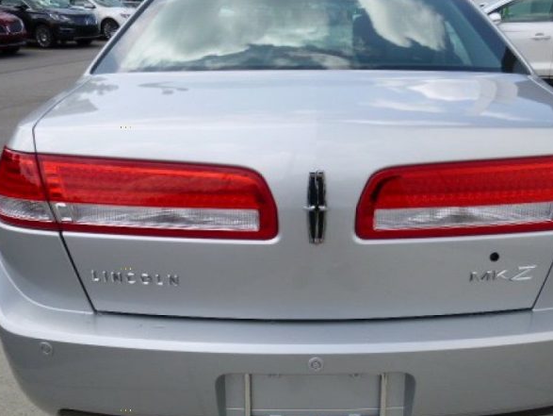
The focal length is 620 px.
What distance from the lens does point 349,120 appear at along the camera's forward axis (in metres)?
1.53

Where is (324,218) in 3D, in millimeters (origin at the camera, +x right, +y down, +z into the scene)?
(115, 25, 1466)

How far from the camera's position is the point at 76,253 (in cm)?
159

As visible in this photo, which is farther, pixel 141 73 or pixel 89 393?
pixel 141 73

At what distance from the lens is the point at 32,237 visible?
1625 mm

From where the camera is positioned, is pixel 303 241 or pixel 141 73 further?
pixel 141 73

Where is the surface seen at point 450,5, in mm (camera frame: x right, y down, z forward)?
(744, -864, 2610)

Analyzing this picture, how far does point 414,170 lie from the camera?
148 cm

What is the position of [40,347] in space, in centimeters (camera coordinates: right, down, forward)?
(-61, 36, 163)

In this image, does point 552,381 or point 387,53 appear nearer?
point 552,381

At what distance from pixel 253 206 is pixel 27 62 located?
15.4 metres

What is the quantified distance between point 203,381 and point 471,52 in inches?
62.6

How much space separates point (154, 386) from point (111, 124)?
2.21ft

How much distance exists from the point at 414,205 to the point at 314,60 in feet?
3.05

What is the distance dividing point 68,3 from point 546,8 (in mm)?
16816

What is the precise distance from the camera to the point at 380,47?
7.62 ft

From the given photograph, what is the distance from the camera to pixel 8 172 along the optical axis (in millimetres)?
1675

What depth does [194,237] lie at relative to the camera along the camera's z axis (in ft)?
5.00

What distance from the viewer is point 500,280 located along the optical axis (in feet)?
5.04

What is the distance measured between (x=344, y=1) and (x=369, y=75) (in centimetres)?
64

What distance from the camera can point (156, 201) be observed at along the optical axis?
153 centimetres
